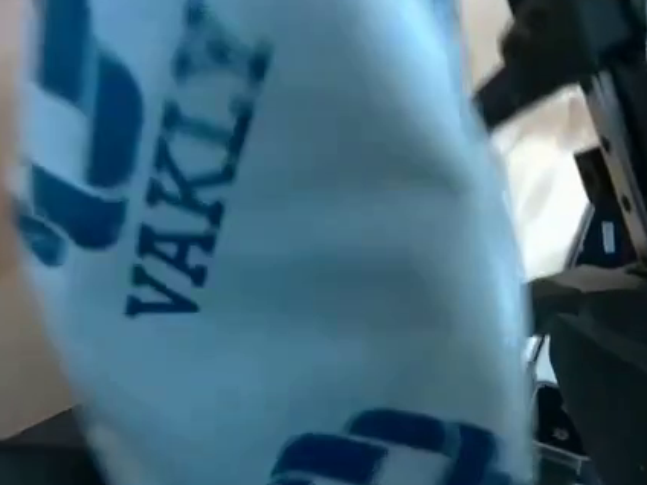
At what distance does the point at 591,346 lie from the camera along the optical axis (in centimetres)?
8.5

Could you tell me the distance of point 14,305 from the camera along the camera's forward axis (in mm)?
98

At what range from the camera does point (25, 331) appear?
100 millimetres

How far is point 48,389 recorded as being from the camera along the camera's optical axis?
104 mm

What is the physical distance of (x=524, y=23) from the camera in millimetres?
152

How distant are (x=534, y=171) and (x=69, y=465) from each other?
0.339 meters

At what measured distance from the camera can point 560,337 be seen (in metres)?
0.095

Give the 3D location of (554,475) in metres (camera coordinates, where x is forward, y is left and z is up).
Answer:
(0.264, -0.130, -0.131)

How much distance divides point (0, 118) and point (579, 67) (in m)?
0.151

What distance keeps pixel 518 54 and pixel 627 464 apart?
12.8 cm

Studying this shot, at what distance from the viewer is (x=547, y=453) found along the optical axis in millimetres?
270

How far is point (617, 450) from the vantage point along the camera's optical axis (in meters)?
0.078

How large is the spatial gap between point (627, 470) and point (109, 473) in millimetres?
76

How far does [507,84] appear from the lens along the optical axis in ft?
0.537

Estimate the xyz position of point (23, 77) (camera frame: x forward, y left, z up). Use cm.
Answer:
(9.7, 5.5, 3.1)

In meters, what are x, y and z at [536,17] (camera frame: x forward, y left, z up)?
(0.149, -0.066, 0.070)
